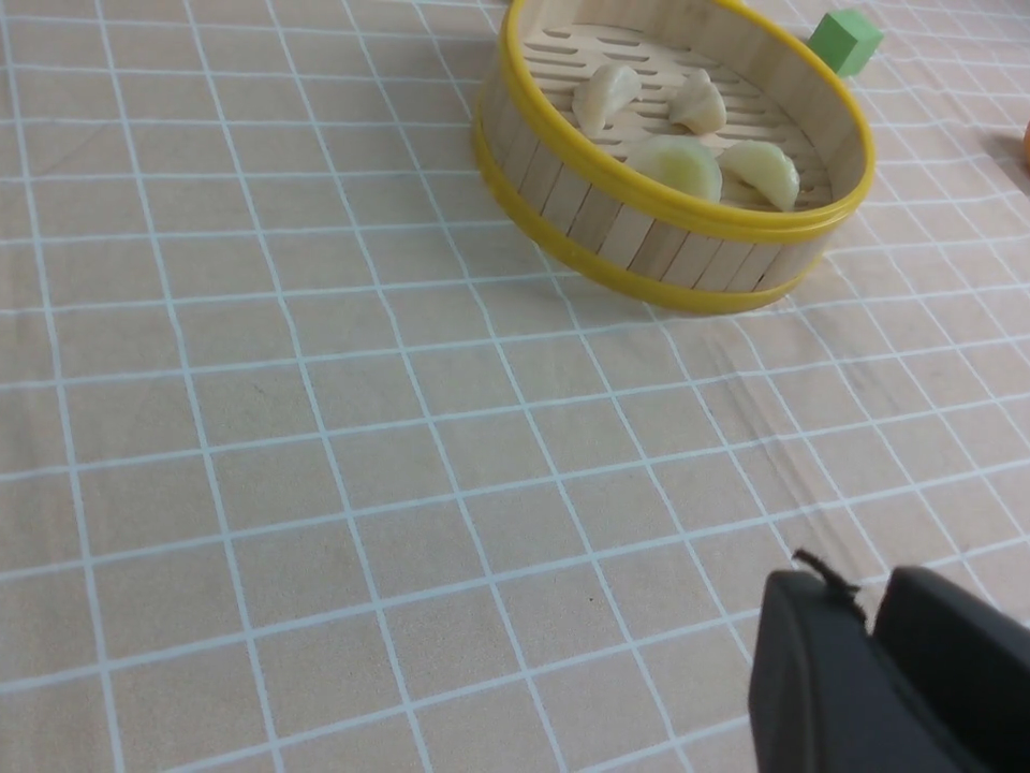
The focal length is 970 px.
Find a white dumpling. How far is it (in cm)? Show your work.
Location: (752, 159)
Opposite edges: (732, 145), (798, 192)
Apparent span = sqrt((798 - 732)^2 + (192 - 145)^2) = 81 px
Actual span: about 4.7 cm
Distance from the camera = focal length * actual span / apparent span = 970 * 4.7 / 81 = 56.3 cm
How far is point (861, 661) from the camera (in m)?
0.10
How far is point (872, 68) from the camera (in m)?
0.83
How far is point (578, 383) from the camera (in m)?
0.48
